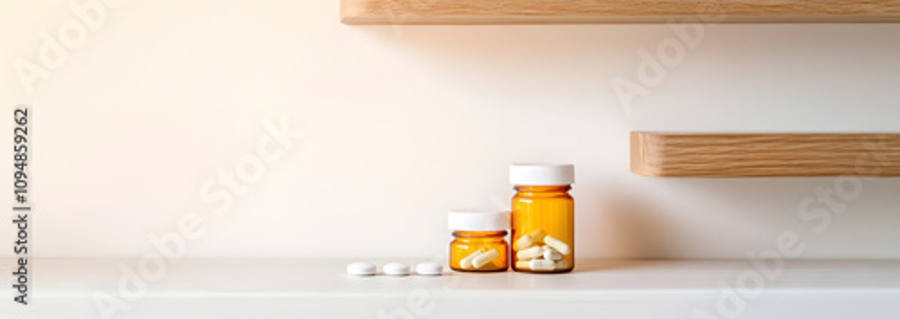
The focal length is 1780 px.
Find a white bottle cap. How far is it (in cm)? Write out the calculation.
Location: (477, 220)
Endpoints: (447, 218), (508, 220)
Span in pixels = √((508 − 447)² + (220 − 218)²) = 61 px
Real span ≈ 5.0 cm
Distance = focal length × real span ÷ span in pixels = 1780 × 5.0 ÷ 61 = 145.9 cm
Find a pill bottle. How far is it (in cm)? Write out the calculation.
Location: (542, 217)
Endpoints: (540, 164), (544, 271)
Span in pixels = √((544 − 540)² + (271 − 164)²) = 107 px
Real span ≈ 8.7 cm
Distance = focal length × real span ÷ span in pixels = 1780 × 8.7 ÷ 107 = 144.7 cm
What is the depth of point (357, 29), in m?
1.56
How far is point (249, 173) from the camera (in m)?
1.56
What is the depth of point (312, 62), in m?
1.56
